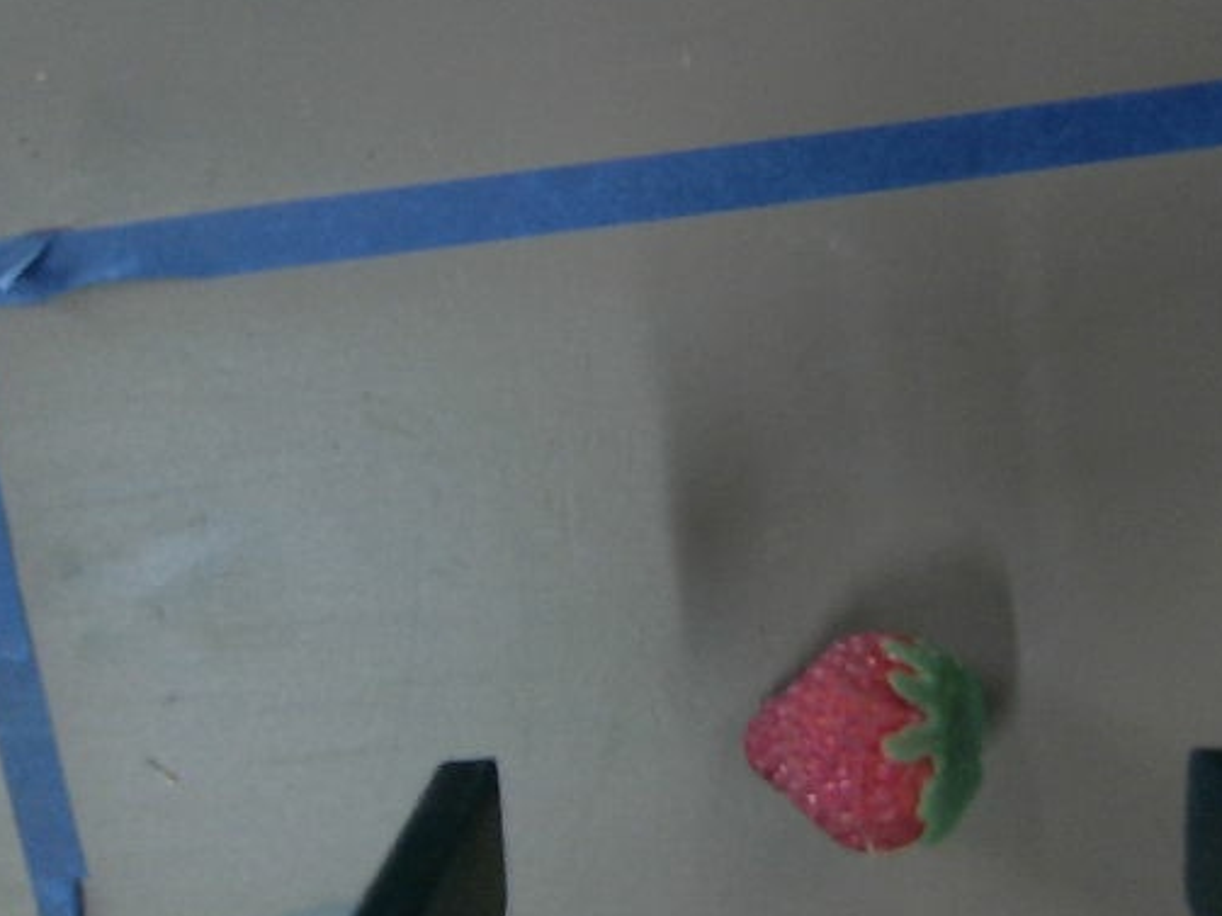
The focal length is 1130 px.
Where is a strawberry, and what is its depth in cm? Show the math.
Position in the image: (870, 742)
Edge pixels: (812, 817), (952, 659)
Size in the image = √((952 - 812)² + (817 - 659)²) = 211 px
Actual size ≈ 3.1 cm
Depth = focal length × actual size / size in the image = 1130 × 3.1 / 211 = 16.6 cm
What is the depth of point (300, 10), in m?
0.170
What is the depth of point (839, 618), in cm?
18.6
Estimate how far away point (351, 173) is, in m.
0.174
